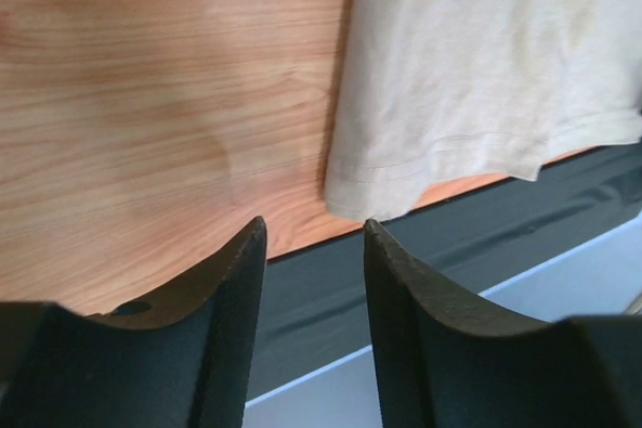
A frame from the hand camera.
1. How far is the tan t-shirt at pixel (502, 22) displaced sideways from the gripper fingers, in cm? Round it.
right: 7 centimetres
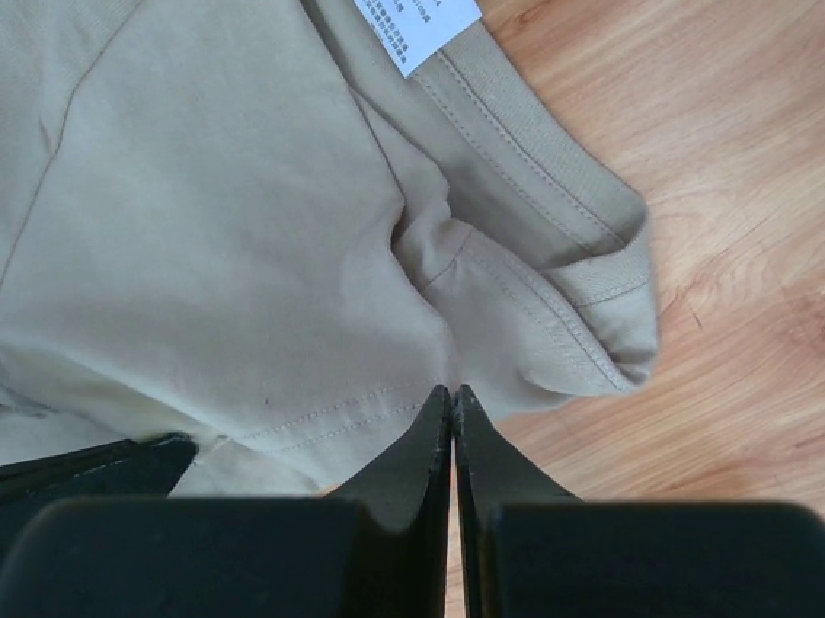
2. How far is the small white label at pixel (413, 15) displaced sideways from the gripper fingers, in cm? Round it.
left: 1 centimetre
